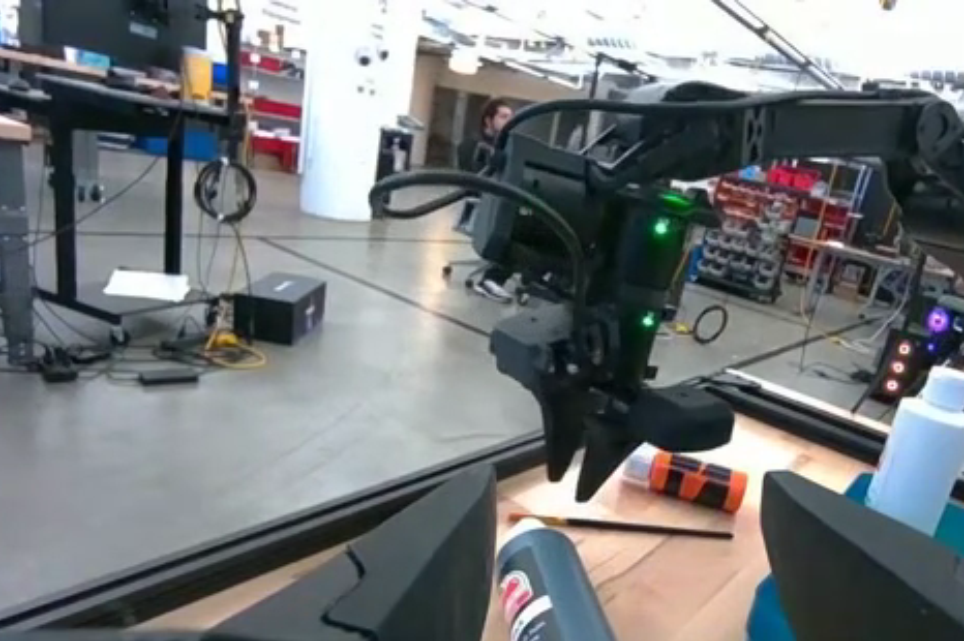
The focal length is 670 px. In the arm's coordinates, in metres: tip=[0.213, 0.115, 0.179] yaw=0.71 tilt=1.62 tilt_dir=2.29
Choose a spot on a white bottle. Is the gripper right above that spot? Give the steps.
White bottle: pixel (934, 431)
Going straight down, the gripper lands: below the image
Offset right in the image ≈ 0.242 m
Offset up in the image ≈ 0.309 m
Image right, in the arm's axes = (cos(yaw), sin(yaw)) = (cos(0.71), sin(0.71)) = (0.758, 0.652)
Image up, in the arm's axes = (-sin(yaw), cos(yaw)) = (-0.652, 0.758)
Move = offset right · image right + offset up · image up = 0.242 · (0.758, 0.652) + 0.309 · (-0.652, 0.758) = (-0.018, 0.392) m
Target = tip + move = (0.213, 0.115) + (-0.018, 0.392) = (0.195, 0.507) m
Length of the move = √((-0.018)² + 0.392²) = 0.392 m
Lined up (within 0.02 m)? 0.392 ≥ 0.02, so no
